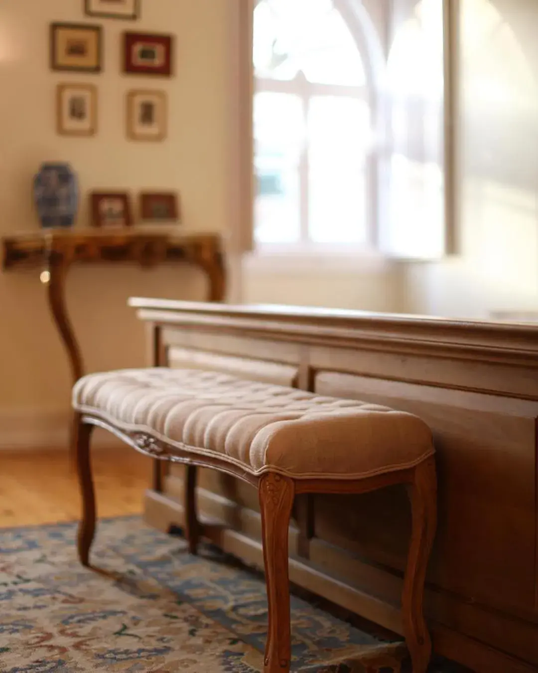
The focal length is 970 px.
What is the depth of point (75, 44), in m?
5.32
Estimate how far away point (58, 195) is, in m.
5.08
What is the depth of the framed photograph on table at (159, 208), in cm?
552.7
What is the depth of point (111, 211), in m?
5.35
